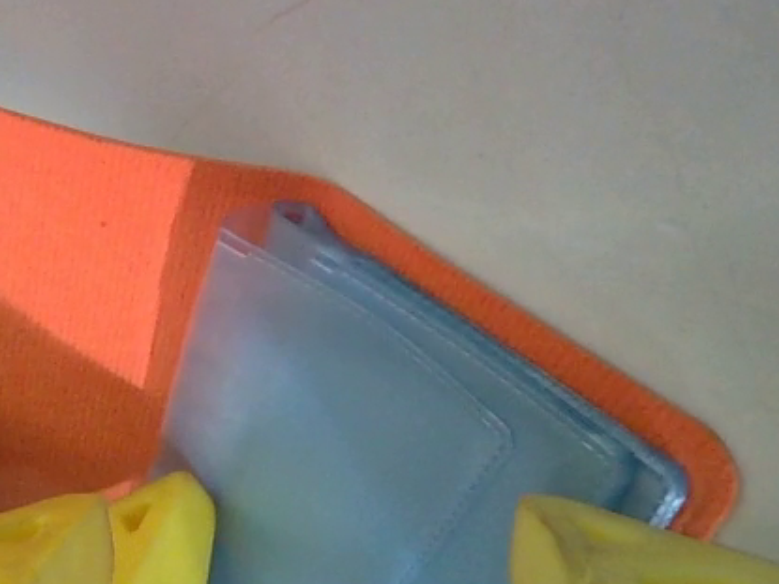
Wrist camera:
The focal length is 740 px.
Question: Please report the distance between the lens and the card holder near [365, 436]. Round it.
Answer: 0.12 m

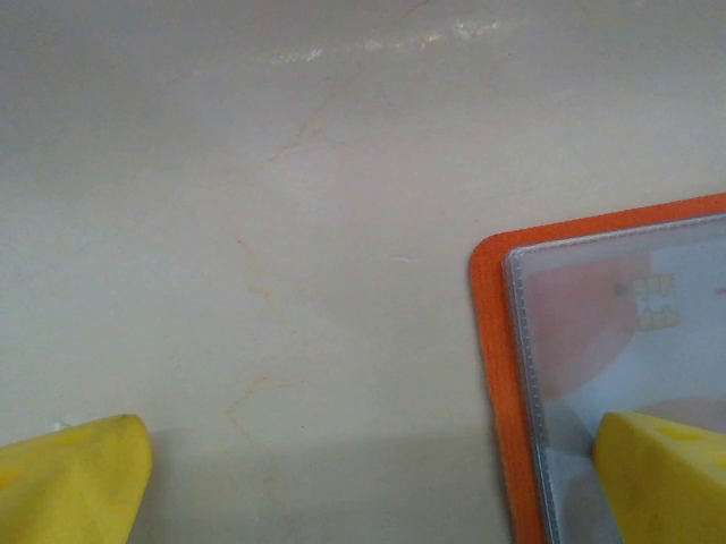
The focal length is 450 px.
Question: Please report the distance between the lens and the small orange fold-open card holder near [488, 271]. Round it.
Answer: 0.10 m

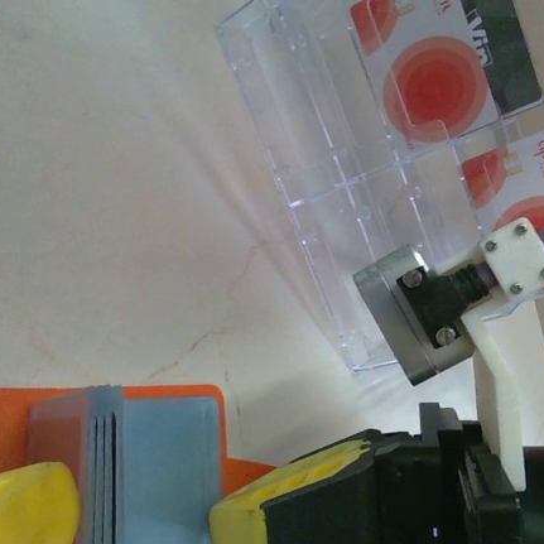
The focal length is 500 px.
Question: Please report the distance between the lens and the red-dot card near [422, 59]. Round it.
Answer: 0.26 m

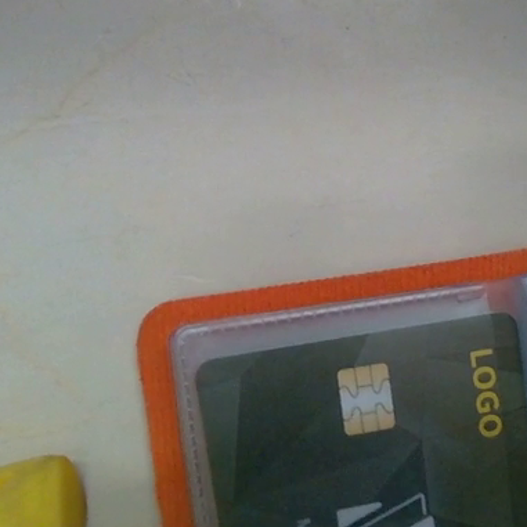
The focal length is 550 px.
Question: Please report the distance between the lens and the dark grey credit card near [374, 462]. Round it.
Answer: 0.10 m

